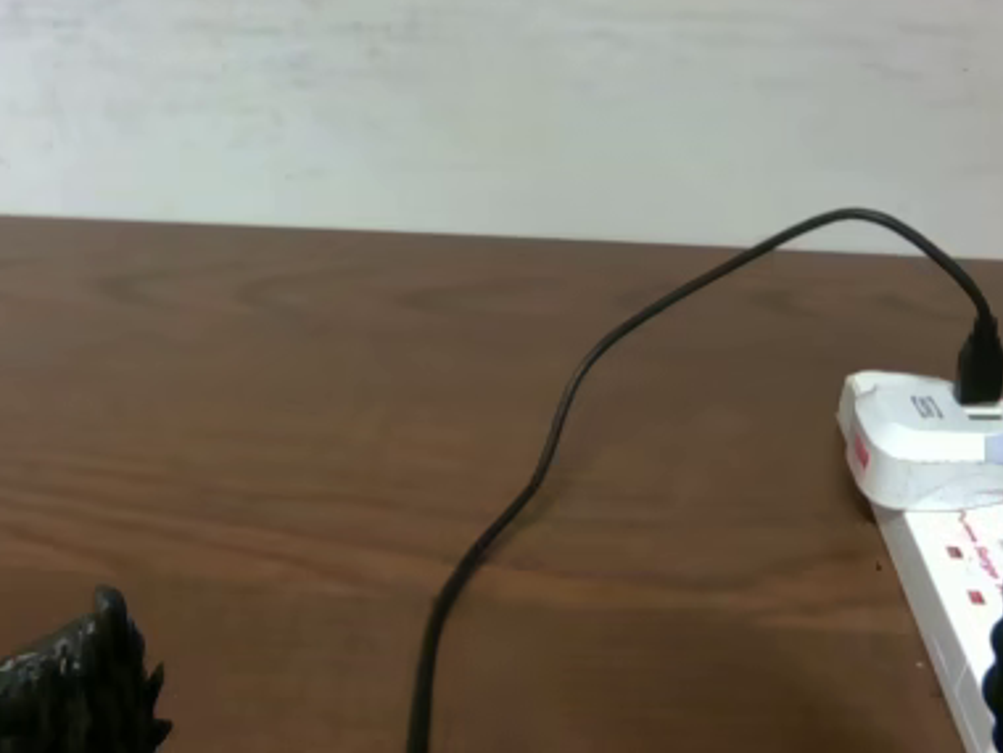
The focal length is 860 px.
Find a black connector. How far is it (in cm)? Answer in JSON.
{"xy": [985, 352], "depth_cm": 32.8}
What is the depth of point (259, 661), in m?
0.299
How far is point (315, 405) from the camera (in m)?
0.438
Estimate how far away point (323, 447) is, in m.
0.406
